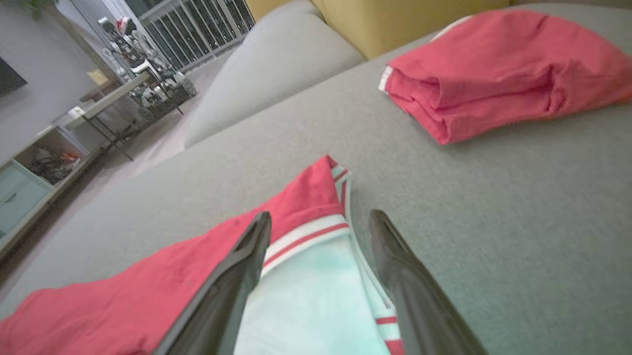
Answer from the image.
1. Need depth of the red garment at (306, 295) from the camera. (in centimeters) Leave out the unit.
15.1
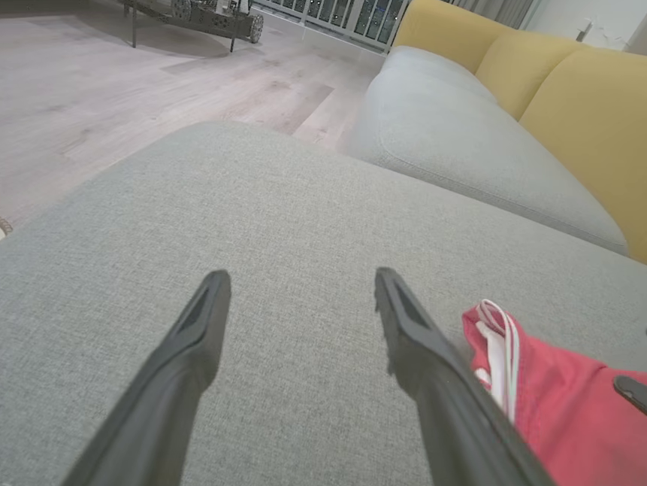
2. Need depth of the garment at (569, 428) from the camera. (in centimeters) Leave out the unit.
20.5
